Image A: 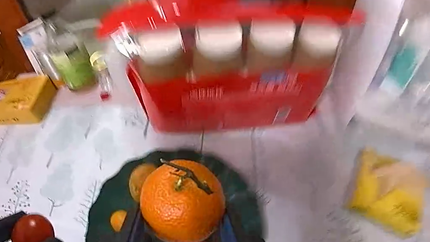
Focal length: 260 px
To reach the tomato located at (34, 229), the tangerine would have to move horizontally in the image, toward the left.
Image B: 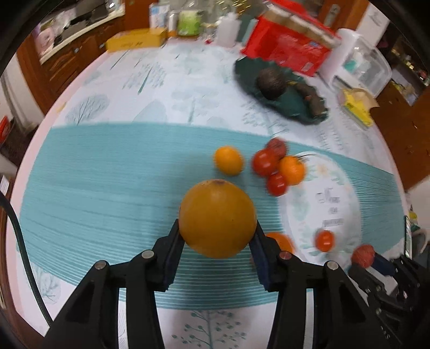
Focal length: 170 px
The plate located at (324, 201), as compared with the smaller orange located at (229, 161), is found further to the right in the image.
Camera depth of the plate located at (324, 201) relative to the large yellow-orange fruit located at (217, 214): farther.
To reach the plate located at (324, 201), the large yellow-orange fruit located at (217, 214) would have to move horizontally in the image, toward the right.
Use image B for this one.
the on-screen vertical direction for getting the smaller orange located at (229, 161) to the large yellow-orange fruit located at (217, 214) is down
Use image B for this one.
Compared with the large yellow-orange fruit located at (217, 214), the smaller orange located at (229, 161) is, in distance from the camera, farther.
